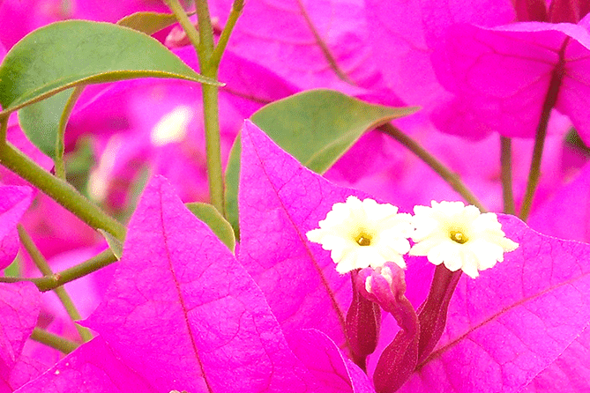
Roughly how far is the white flower at <459, 236> from the white flower pair at <426, 229> in the actual scene in millimeters? No need to be exact.
3 millimetres
the depth at the white flower at <459, 236> in millimeters? No need to be exact.
117 millimetres
What's the range from the camera to the white flower pair in millimeters? No need to be exact.
117 millimetres
How far is the spot at <532, 44> from where the picture was taken in millimeters? No need to be exact.
142 millimetres
Estimate the real-world distance between the spot at <564, 76> and the spot at <532, 44>. Answer in millimeters. No need to be exact.
7 millimetres
how about the spot at <428, 230>, is it farther than 60 millimetres from the camera
Write 1 for yes and 0 for no.
1
Find the depth of the spot at <317, 206>. Answer in millimeters. No need to be exact.
121 millimetres
How far apart, point to point, are the spot at <428, 230> and the spot at <317, 206> in millimeters? No need to be exact.
10 millimetres
